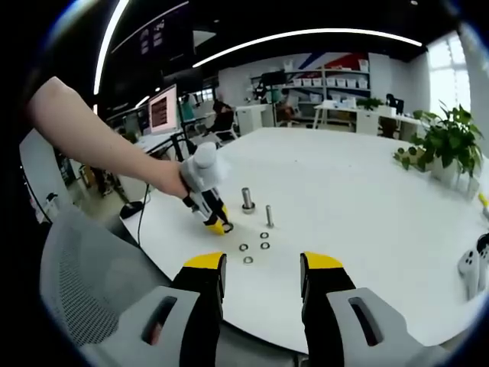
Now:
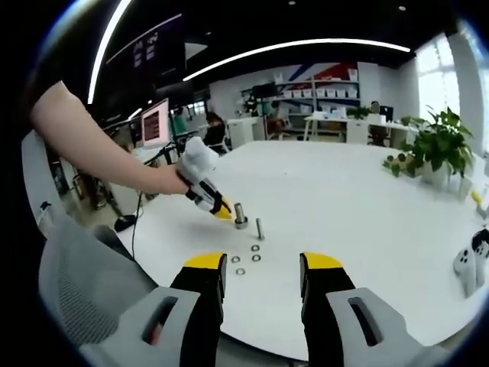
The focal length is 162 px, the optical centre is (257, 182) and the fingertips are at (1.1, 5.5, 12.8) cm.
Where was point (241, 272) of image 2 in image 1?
[249, 260]
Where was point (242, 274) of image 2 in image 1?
[250, 263]
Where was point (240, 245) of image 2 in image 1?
[248, 232]
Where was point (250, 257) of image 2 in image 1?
[259, 244]
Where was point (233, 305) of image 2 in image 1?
[239, 294]
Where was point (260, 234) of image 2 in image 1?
[269, 221]
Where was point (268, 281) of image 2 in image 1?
[275, 271]
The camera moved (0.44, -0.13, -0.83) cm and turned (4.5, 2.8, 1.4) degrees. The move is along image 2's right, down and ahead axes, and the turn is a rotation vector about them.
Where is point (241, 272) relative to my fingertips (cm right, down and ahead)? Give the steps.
Match in image 1: (249, 260)
Lens distortion: too large to triangulate
Depth by eye ≈ 28.5 cm
Right of the camera ≈ -3.2 cm
Down from the camera ≈ 18.0 cm
Offset = (right, down, depth) - fingertips = (-3.2, 18.0, 28.5) - (1.1, 5.5, 12.8) = (-4.3, 12.5, 15.7) cm
Would the fingertips close on that exact spot? no
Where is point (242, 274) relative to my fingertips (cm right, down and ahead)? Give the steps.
Match in image 1: (250, 263)
Lens distortion: too large to triangulate
Depth by eye ≈ 27.8 cm
Right of the camera ≈ -3.0 cm
Down from the camera ≈ 18.1 cm
Offset = (right, down, depth) - fingertips = (-3.0, 18.1, 27.8) - (1.1, 5.5, 12.8) = (-4.1, 12.6, 15.0) cm
Would the fingertips close on that exact spot? no
